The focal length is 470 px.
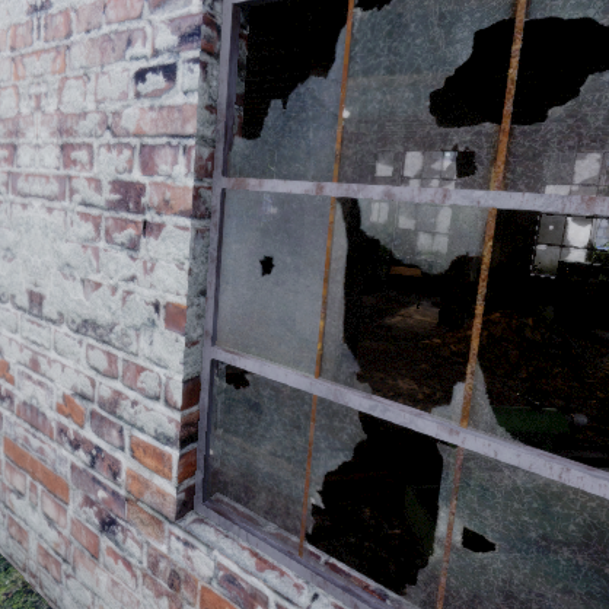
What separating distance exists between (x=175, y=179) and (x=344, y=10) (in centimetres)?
307

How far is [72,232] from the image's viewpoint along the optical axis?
7.93 feet

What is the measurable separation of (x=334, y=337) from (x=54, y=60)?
12.2ft

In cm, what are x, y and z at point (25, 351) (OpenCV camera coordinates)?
(-176, 29, 284)

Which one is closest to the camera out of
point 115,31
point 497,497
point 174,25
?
point 174,25

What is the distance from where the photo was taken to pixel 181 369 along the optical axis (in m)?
2.10

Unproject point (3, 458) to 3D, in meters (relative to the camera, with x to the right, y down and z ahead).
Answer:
(-2.07, 1.04, 3.17)

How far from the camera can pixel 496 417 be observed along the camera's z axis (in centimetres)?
268

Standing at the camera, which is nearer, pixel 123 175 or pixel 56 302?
pixel 123 175

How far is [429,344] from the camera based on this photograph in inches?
357

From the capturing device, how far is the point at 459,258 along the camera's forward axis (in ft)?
33.6

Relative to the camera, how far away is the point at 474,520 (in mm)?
2690

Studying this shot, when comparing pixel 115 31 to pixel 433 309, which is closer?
pixel 115 31

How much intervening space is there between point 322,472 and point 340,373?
122cm

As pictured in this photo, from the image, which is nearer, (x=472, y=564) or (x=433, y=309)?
(x=472, y=564)

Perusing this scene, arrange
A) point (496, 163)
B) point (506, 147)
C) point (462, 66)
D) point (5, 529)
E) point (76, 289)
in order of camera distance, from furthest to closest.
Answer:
point (496, 163) > point (506, 147) > point (462, 66) > point (5, 529) > point (76, 289)

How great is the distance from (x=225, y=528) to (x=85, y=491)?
3.11 ft

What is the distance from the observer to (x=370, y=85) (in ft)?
15.4

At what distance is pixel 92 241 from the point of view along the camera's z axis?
7.64 feet

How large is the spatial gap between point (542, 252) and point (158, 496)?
73.2ft

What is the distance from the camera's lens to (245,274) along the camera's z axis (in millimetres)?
13343

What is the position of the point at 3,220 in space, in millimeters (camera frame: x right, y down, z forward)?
(-1932, -540, 2798)

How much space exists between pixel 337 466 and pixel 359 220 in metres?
2.48
